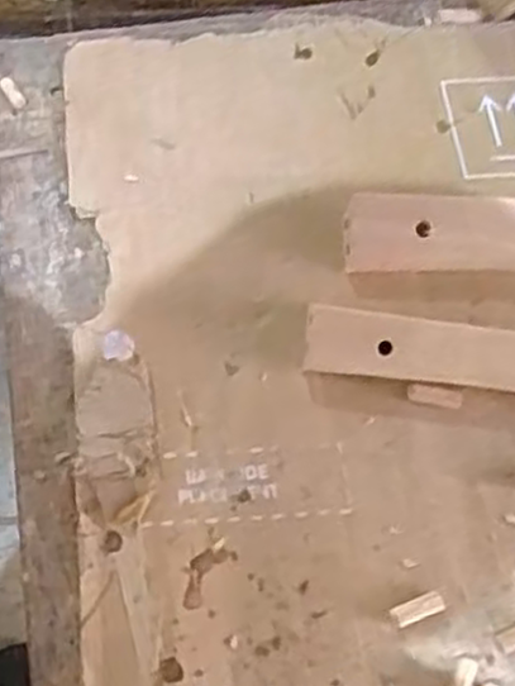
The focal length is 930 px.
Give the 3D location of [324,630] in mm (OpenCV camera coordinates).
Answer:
(35, 156, 529)

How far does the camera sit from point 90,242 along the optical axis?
59.5 centimetres

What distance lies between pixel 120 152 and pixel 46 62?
0.305ft

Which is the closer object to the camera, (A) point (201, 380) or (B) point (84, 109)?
(A) point (201, 380)

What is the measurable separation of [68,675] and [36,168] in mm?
318

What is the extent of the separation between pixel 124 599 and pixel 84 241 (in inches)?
8.85

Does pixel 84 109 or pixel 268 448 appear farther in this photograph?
pixel 84 109

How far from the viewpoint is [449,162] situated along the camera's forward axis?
0.66m

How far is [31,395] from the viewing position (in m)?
0.56

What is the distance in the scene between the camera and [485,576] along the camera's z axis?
21.76 inches

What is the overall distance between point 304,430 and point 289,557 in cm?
7.5

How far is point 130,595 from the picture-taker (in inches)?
20.42

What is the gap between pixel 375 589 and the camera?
1.777 feet

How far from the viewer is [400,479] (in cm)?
56.7

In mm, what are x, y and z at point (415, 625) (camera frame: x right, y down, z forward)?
(84, 153, 536)

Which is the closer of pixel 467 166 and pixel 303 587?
pixel 303 587

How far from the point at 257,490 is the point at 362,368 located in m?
0.10

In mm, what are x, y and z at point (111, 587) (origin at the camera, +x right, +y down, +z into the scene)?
(-81, 135, 519)

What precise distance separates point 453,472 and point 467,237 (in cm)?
14.8

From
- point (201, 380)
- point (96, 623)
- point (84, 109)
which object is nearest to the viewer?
point (96, 623)

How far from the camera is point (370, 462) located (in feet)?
1.86

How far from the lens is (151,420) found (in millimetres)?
558

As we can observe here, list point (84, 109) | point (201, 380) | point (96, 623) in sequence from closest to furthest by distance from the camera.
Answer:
1. point (96, 623)
2. point (201, 380)
3. point (84, 109)
